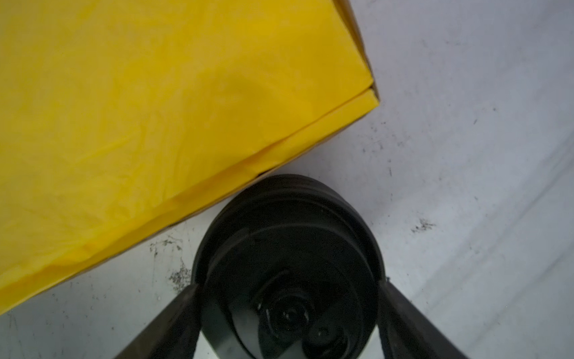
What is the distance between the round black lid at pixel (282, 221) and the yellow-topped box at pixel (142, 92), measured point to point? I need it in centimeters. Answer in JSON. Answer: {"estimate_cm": 7.4}
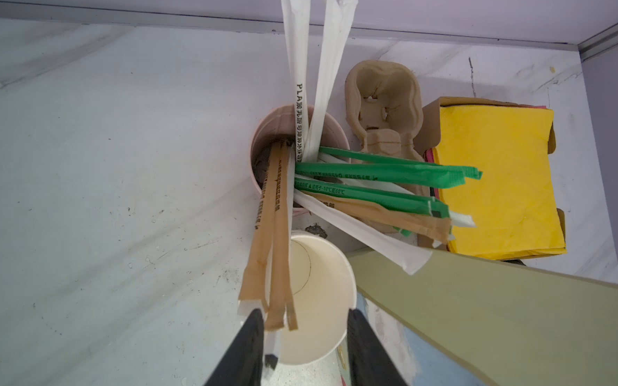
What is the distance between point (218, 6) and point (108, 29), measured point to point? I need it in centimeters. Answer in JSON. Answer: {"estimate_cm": 13.9}
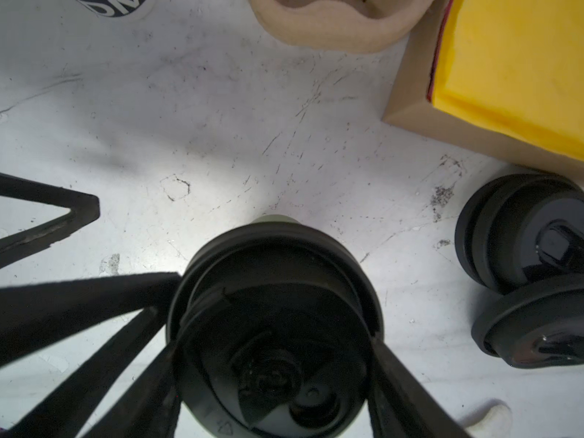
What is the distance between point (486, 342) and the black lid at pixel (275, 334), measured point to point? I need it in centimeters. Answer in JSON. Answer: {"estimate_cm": 21.2}
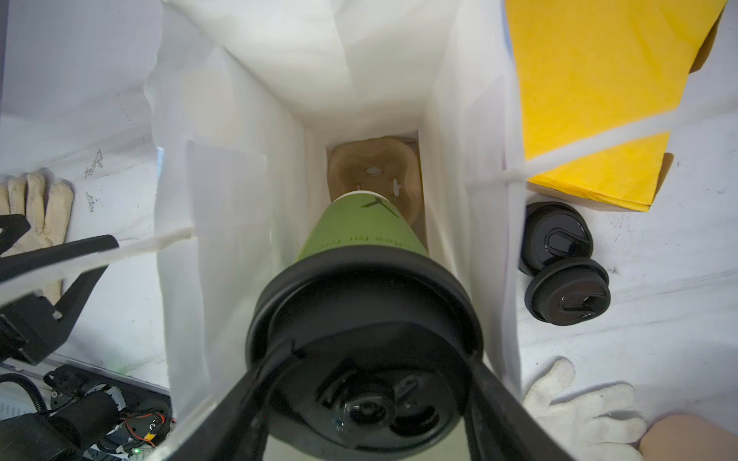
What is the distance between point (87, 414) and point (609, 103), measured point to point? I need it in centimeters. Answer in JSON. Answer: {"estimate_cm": 71.8}
